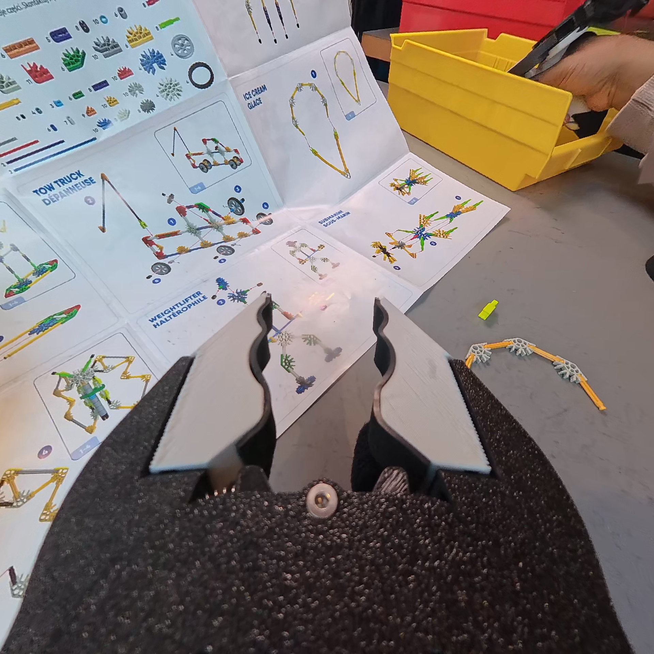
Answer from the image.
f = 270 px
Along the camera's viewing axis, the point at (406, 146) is 0.352 meters out.
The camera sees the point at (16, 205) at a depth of 0.206 meters.
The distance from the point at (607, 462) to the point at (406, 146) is 0.371 meters.
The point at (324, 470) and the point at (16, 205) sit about 0.294 meters from each other.
